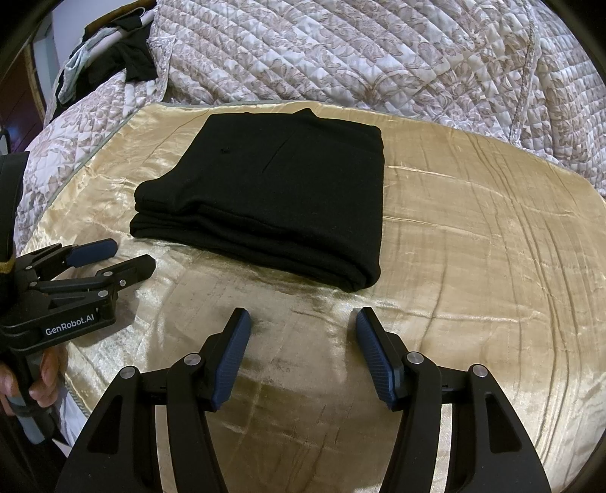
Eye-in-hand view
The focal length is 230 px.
Operator: Is pixel <189, 199> at less than 10 in from the camera?
Robot: yes
Operator: I want to know how far pixel <150, 143> is from the camera. (in inches) Leave out the unit.
Robot: 12.1
Operator: Which is closer to where the photo was taken from, pixel <117, 168> or pixel <214, 118>?
Robot: pixel <214, 118>
Operator: Compare the depth of pixel <299, 65> and pixel <205, 376>; which is closer to the camera?
Robot: pixel <205, 376>
Operator: From pixel <214, 118>, how far is pixel <189, 199> in inches? Leave out the unit.
Robot: 6.5
